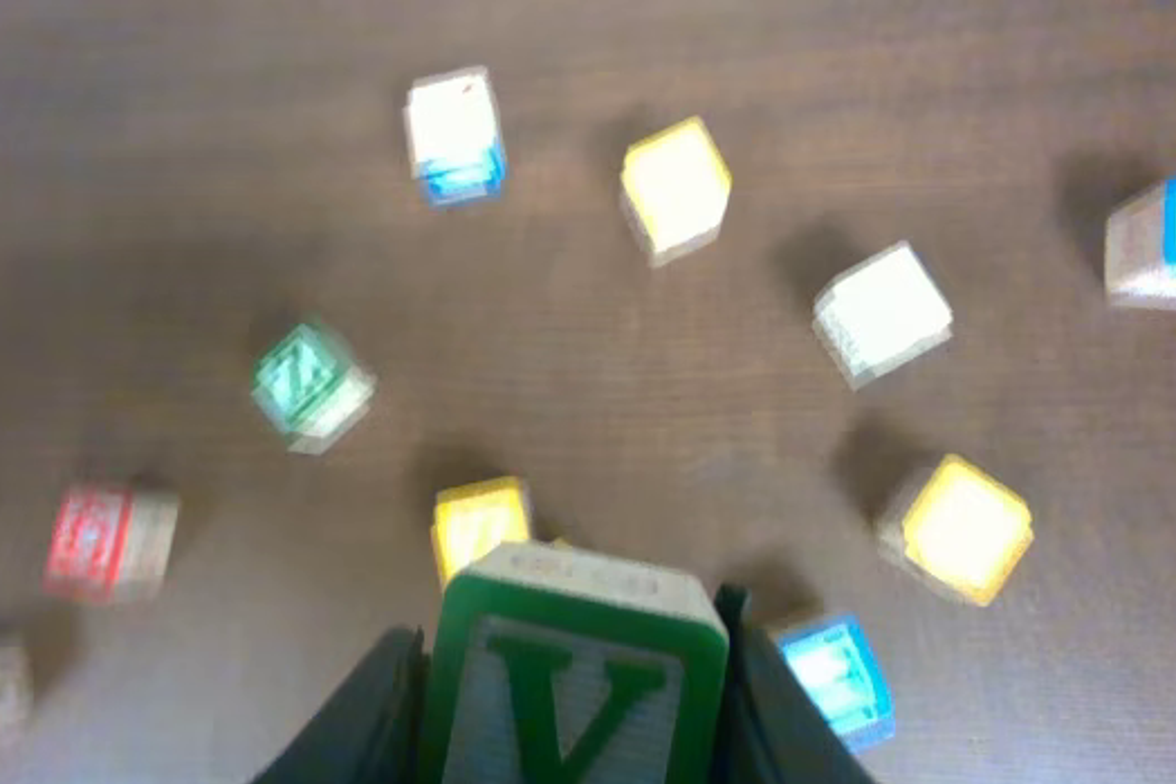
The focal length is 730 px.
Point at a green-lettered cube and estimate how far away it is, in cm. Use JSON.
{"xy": [315, 385], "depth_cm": 27.4}
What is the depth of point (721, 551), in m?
0.27
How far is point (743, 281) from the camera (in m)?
0.29
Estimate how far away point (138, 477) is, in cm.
31.0
